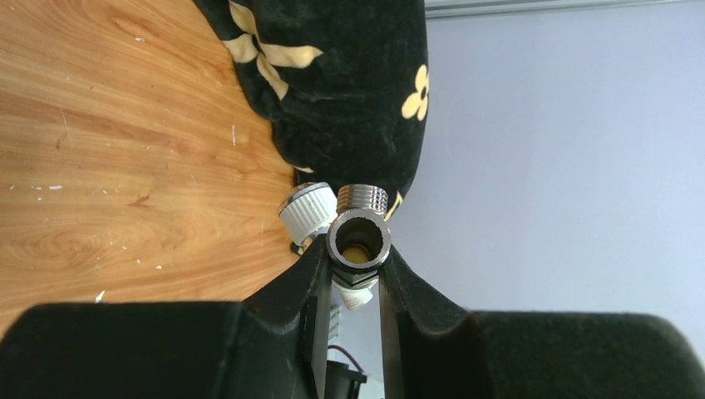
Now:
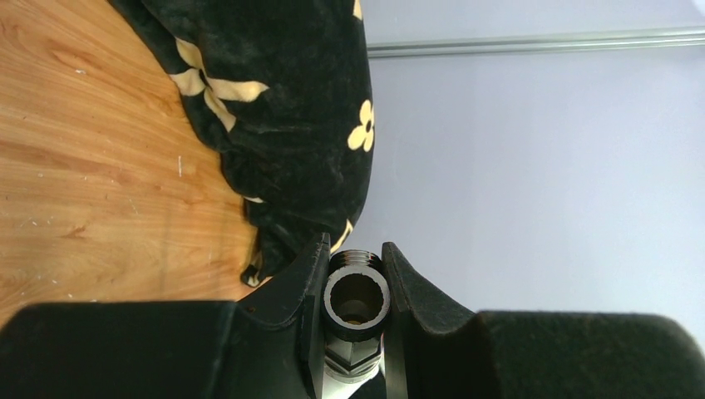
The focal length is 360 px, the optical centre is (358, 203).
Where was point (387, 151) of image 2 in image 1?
[440, 121]
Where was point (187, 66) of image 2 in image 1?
[240, 32]
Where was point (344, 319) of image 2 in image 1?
moved
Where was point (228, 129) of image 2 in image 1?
[280, 97]
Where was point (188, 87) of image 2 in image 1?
[241, 54]
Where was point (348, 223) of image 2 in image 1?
[398, 195]
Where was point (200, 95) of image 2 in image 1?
[253, 61]
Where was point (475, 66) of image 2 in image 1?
[540, 24]
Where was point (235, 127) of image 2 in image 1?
[287, 95]
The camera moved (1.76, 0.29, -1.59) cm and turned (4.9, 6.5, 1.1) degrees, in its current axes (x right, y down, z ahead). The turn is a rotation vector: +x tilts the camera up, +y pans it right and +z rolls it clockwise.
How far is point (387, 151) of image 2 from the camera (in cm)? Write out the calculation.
In image 1: (440, 121)
Lens distortion: small
Corrected for the turn = (440, 121) rotated by (-4.9, -6.5, -1.1) degrees = (396, 153)
Disparity in x = 396 − 387 = 9 px, too small to triangulate
Depth ≈ 87.9 cm
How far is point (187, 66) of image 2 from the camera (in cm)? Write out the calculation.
In image 1: (240, 32)
Lens distortion: small
Corrected for the turn = (240, 32) rotated by (-4.9, -6.5, -1.1) degrees = (195, 64)
Disparity in x = 195 − 187 = 8 px, too small to triangulate
Depth ≈ 42.8 cm
